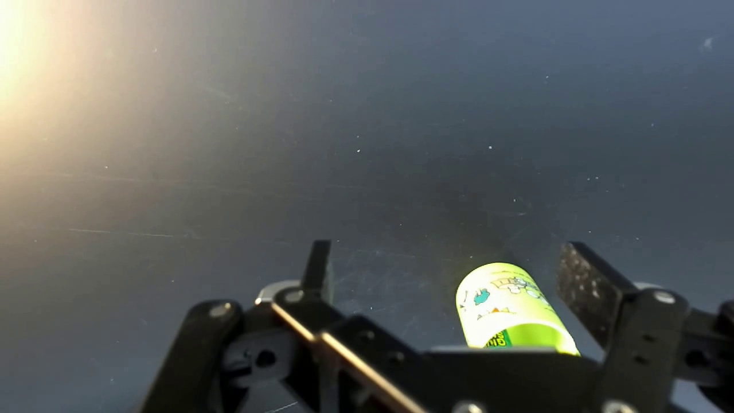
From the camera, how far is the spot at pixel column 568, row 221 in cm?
41.7 centimeters
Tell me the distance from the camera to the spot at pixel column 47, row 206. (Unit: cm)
41.2 centimeters
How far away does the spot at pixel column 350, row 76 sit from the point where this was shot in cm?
36.4 centimeters
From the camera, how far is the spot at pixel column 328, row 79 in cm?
36.5 centimeters
